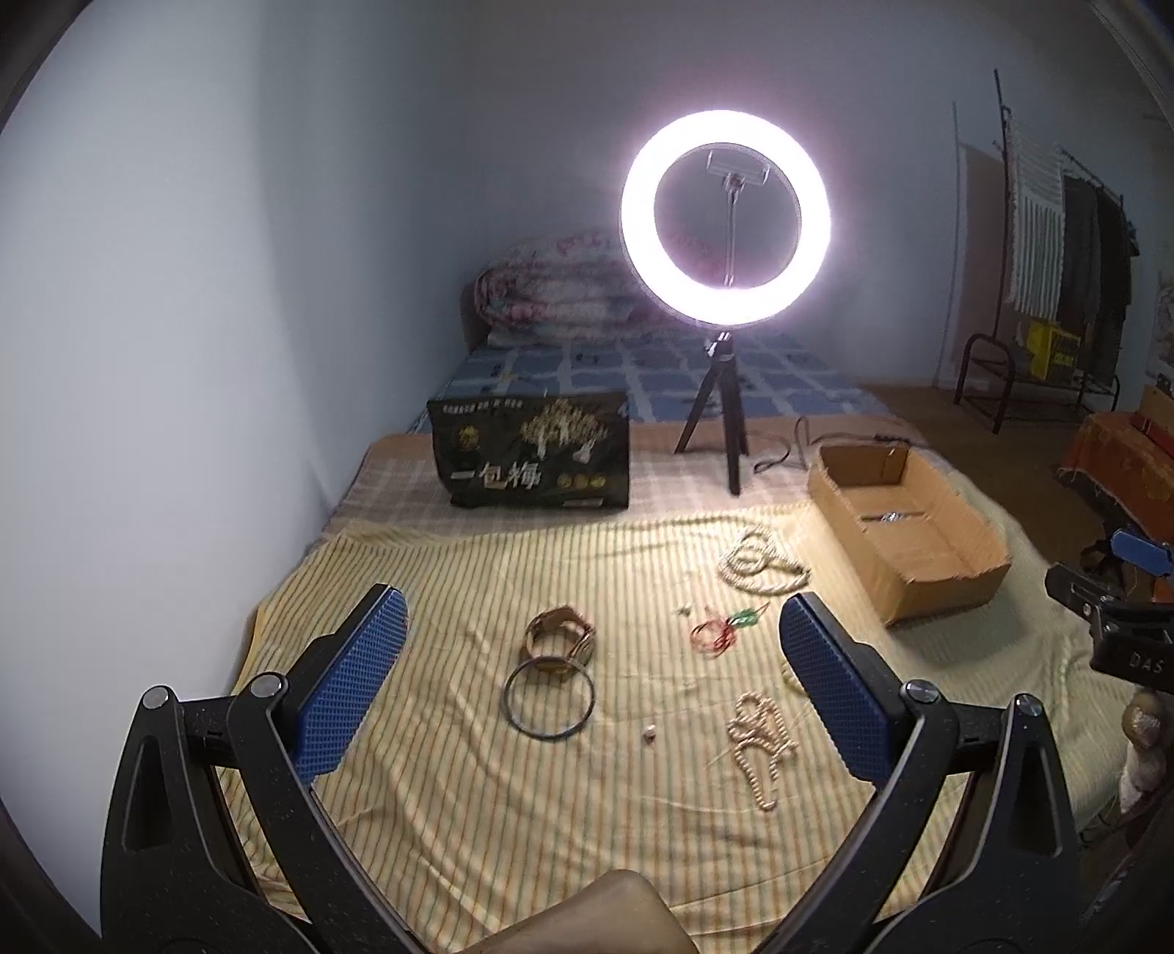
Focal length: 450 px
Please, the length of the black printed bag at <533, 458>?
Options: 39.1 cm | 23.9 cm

23.9 cm

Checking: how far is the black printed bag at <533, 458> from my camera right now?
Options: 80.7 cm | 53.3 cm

53.3 cm

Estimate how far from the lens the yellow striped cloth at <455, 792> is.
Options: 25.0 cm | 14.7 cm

25.0 cm

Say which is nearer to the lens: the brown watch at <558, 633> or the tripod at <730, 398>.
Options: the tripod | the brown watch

the brown watch

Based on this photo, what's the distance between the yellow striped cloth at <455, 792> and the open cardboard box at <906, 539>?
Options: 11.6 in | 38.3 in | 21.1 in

21.1 in

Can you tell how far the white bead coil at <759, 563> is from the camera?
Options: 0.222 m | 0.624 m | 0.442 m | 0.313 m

0.442 m

